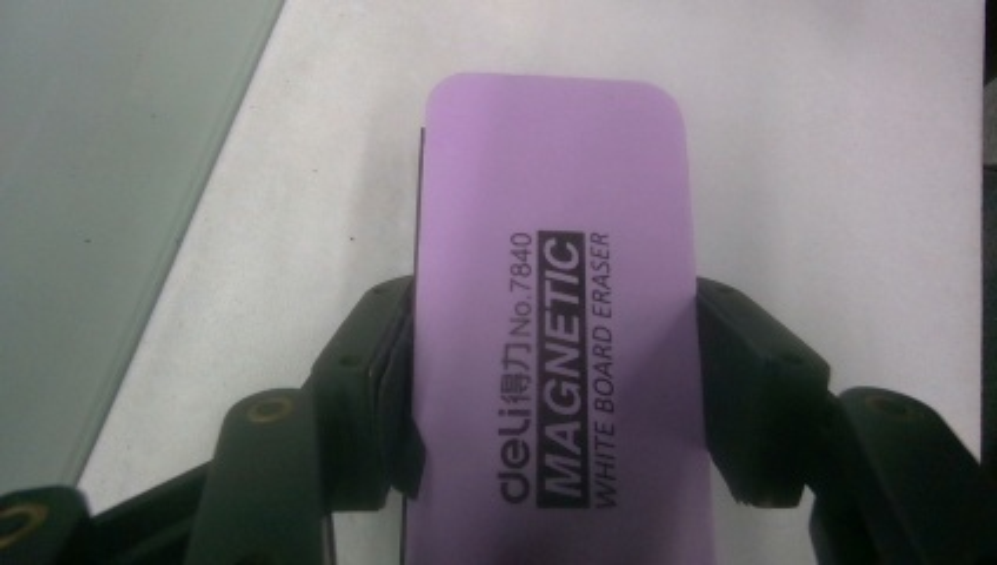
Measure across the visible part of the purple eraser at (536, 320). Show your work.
Real size: about 4.2 cm
Endpoints: (417, 320), (694, 320)
Size in the image = 694 - 417 = 277 px
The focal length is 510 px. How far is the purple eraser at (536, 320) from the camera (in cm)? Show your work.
Depth = focal length * real size / size in the image = 510 * 4.2 / 277 = 7.7 cm
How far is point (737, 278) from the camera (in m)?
0.124
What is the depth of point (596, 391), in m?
0.075
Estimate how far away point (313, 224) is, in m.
0.117
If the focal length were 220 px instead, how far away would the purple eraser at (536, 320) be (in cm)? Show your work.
Depth = focal length * real size / size in the image = 220 * 4.2 / 277 = 3.3 cm
